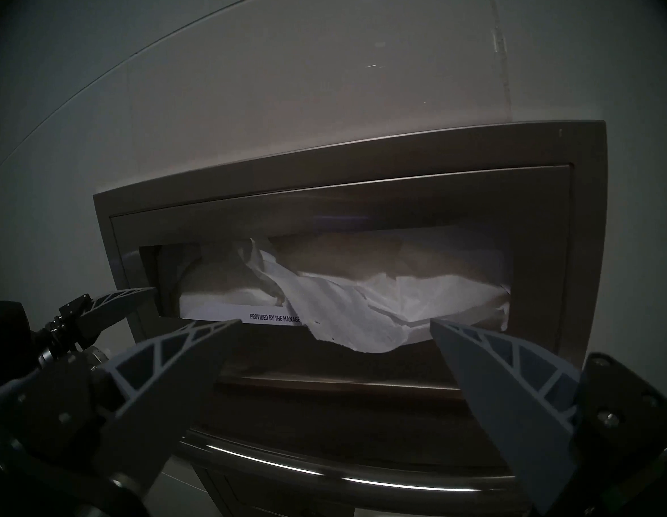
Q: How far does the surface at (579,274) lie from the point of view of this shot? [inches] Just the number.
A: 6.1
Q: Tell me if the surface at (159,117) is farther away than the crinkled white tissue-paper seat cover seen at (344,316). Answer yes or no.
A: Yes
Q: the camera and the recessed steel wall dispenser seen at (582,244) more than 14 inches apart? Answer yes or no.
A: No
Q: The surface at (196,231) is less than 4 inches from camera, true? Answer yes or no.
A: No
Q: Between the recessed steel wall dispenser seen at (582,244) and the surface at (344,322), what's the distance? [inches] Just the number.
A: 6.3
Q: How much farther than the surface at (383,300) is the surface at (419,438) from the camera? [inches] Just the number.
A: 1.5
